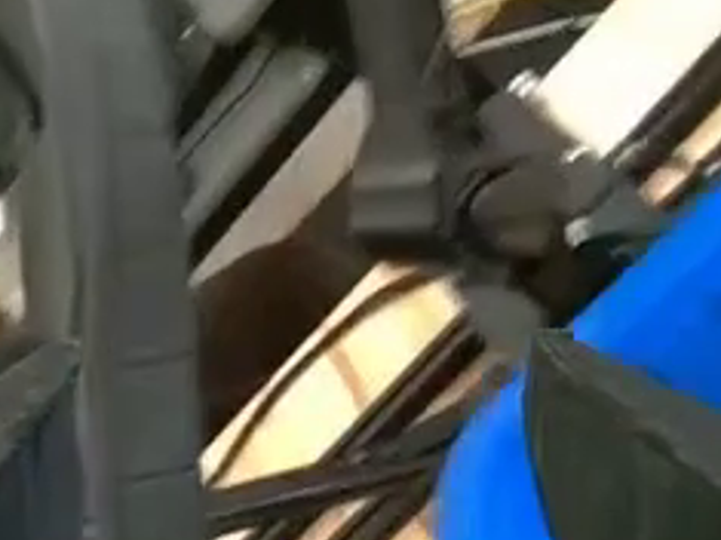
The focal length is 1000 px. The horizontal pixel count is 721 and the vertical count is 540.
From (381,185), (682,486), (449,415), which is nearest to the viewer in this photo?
(682,486)

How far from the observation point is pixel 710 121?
595mm

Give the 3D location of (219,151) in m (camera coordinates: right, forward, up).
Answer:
(-0.123, 0.850, 0.102)

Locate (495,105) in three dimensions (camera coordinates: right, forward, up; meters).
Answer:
(0.080, 0.622, 0.101)

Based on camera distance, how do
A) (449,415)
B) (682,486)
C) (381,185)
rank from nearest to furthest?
(682,486), (381,185), (449,415)

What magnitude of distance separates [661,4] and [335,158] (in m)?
0.30

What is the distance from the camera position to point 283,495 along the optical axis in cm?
58.6

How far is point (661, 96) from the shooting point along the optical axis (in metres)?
0.62

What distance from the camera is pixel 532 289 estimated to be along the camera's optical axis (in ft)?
1.88

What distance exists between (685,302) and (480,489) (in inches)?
3.53

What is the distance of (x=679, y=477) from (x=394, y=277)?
641mm

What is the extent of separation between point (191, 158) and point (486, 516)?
1.951 feet

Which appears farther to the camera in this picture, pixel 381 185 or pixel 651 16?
pixel 651 16

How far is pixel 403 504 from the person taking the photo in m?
0.62

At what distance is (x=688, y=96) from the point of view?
609 mm

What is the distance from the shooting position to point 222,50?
0.88 meters

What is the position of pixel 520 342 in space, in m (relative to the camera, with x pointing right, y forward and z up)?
(0.089, 0.597, -0.041)

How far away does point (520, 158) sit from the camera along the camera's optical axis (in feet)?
1.77

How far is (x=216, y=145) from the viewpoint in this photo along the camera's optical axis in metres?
0.85

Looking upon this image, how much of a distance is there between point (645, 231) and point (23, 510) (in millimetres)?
522

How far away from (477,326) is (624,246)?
10.0 cm

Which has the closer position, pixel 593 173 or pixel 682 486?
pixel 682 486
